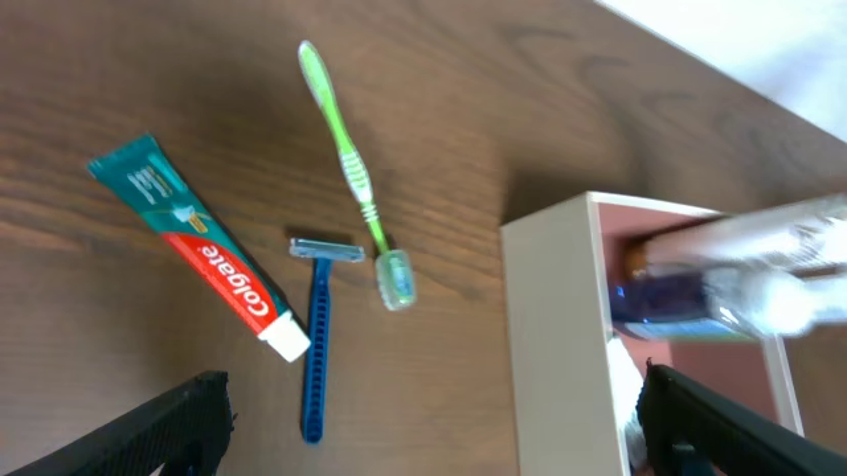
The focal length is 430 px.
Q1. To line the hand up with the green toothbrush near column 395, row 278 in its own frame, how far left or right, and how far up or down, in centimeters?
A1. It's 2.0cm to the left and 6.7cm down.

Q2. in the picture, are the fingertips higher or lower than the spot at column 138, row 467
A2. The fingertips are higher in the picture.

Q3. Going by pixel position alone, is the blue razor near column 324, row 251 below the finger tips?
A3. No.

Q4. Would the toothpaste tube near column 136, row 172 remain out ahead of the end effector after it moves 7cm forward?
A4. yes

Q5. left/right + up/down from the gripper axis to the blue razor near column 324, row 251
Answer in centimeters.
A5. The gripper should go 5.9cm to the left and 4.4cm down.

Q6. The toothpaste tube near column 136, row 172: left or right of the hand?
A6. Left, that's it.

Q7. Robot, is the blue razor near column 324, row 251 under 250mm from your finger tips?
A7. yes

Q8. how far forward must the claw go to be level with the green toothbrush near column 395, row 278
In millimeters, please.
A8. Around 158mm to go.

